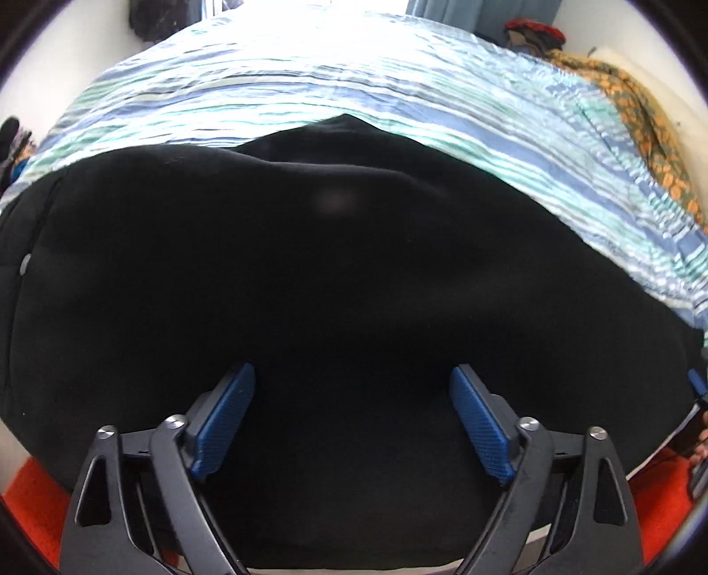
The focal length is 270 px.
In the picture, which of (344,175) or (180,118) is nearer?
(344,175)

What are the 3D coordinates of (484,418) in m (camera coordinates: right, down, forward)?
(0.043, 0.040, 0.074)

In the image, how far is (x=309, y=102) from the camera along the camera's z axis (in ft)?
0.781

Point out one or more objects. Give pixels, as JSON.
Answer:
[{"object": "yellow-and-orange patterned cloth", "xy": [641, 115]}]

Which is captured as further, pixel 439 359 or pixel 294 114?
pixel 294 114

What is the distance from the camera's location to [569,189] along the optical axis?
0.261 metres

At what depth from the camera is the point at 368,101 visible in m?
0.254

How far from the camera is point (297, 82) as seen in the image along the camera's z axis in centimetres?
26.2

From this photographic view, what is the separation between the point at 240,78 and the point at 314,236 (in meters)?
0.331

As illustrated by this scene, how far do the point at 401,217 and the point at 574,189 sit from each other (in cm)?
32.7

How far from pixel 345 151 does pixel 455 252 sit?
91 millimetres

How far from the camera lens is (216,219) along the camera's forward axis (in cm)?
11.4

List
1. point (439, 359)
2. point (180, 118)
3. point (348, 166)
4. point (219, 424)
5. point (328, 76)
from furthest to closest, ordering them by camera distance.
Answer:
point (328, 76) > point (180, 118) > point (348, 166) > point (439, 359) > point (219, 424)

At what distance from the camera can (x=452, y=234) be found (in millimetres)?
140

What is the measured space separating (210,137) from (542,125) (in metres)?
0.579

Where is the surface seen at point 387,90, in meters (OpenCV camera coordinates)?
(0.044, -0.258, 0.277)

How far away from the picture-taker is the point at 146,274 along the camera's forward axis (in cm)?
10.1

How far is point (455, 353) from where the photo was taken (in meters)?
0.117
